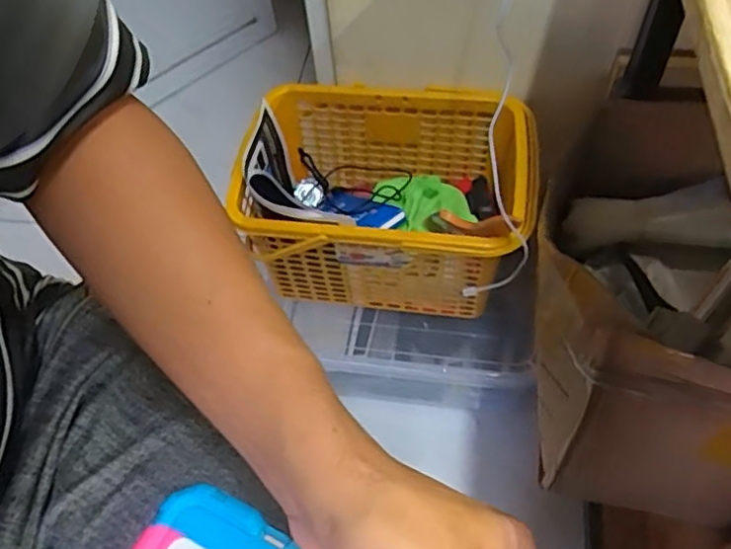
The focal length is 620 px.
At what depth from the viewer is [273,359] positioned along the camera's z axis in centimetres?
26.0

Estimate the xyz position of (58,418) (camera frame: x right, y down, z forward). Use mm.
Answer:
(-160, 75, 327)

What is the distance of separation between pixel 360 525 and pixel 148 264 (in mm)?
145

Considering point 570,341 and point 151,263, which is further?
point 570,341

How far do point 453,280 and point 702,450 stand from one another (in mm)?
314

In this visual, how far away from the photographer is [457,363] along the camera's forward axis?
2.689 ft

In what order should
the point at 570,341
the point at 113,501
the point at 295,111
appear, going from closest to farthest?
the point at 113,501
the point at 570,341
the point at 295,111

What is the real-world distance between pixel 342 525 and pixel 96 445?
16.0cm

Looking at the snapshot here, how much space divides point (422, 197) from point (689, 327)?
14.76 inches

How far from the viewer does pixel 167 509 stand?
282 mm

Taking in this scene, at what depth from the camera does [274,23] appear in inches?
57.32

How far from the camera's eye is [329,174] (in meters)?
0.95

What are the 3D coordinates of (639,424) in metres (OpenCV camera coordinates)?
(0.251, 0.137, 0.572)

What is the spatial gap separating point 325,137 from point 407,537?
73.8cm

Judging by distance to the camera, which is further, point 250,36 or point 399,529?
point 250,36

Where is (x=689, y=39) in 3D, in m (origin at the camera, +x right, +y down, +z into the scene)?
(0.348, -0.252, 0.672)

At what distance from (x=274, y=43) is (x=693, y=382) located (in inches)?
49.91

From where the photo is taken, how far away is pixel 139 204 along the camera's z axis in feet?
0.95

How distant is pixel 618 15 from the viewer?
0.66 meters

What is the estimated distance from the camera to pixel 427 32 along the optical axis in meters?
0.81

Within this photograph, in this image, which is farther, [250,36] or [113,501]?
[250,36]

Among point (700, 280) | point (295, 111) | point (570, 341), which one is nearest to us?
point (570, 341)

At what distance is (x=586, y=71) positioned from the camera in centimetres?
74.7
